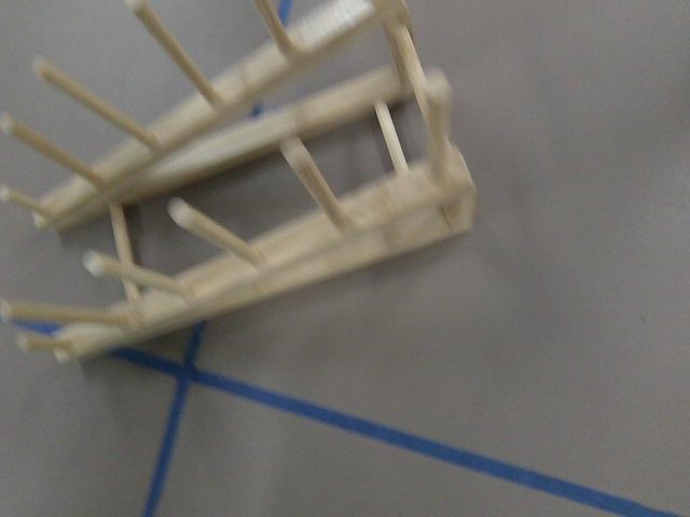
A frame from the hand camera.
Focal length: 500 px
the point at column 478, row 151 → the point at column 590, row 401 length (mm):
178
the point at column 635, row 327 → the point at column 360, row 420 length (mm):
184
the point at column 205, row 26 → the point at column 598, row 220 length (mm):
347
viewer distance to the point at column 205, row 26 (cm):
43
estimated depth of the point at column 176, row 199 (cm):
39
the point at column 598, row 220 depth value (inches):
13
